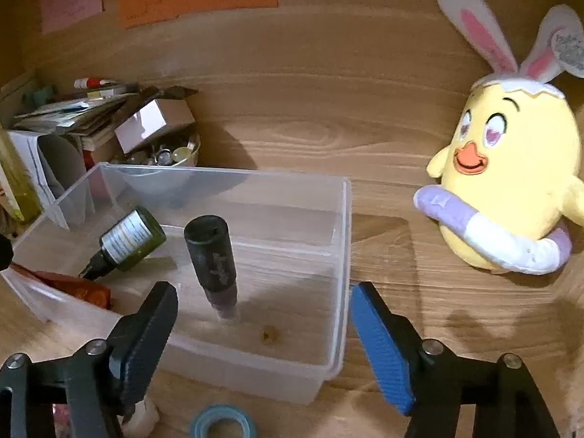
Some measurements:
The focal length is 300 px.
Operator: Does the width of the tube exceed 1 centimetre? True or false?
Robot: true
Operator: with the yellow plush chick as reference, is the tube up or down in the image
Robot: down
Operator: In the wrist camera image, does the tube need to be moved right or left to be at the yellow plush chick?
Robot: right
